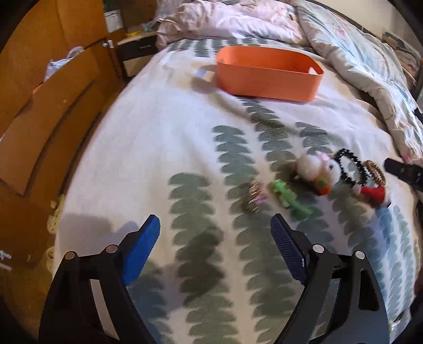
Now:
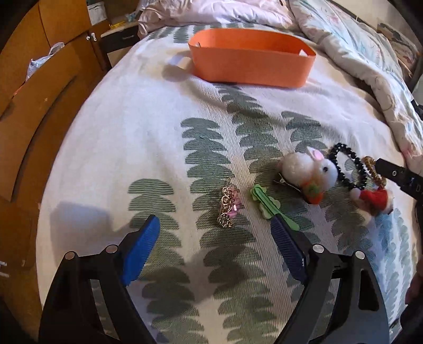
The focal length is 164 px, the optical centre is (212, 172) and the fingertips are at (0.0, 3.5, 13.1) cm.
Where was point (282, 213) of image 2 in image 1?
[297, 204]
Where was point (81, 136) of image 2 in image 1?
[114, 135]
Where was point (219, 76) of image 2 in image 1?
[242, 90]
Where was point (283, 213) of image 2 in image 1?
[298, 204]
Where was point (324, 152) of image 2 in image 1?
[330, 155]
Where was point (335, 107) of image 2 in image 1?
[341, 119]
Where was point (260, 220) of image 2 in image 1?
[280, 208]
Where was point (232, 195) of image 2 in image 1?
[257, 187]
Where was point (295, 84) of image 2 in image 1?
[306, 99]
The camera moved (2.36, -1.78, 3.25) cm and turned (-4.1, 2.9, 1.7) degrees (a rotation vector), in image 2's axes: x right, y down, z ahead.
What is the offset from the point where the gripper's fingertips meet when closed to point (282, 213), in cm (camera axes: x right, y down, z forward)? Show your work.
Match in image 1: (297, 204)
Lens distortion: noticeable, but triangulation still works here
Corrected for the turn = (297, 204) rotated by (4.1, -2.9, -1.7) degrees = (287, 189)
Disparity in y = 189 − 213 = -24 px
Pixels from centre = 189 − 172 = 17 px
Depth = (focal length × move down − pixels from centre × move ahead) / disparity = (164 × (-1.78) − 17 × 3.25) / (-24) = (-291.92 − 55.25) / (-24) = -347.17 / (-24) = 14.5 cm
Right of the camera ≈ 6.8 cm
Down from the camera ≈ 4.0 cm
From the fingertips = (right, down, depth) − fingertips = (6.8, 4.0, 14.5) − (0.0, 3.5, 13.1) = (6.8, 0.5, 1.4) cm
Would the fingertips close on that exact spot? no
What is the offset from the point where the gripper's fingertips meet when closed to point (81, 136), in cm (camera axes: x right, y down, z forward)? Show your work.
Match in image 1: (114, 135)
Lens distortion: too large to triangulate
Depth by eye ≈ 18.1 cm
Right of the camera ≈ -19.6 cm
Down from the camera ≈ -5.3 cm
From the fingertips = (right, down, depth) − fingertips = (-19.6, -5.3, 18.1) − (0.0, 3.5, 13.1) = (-19.6, -8.8, 5.0) cm
Would the fingertips close on that exact spot? no
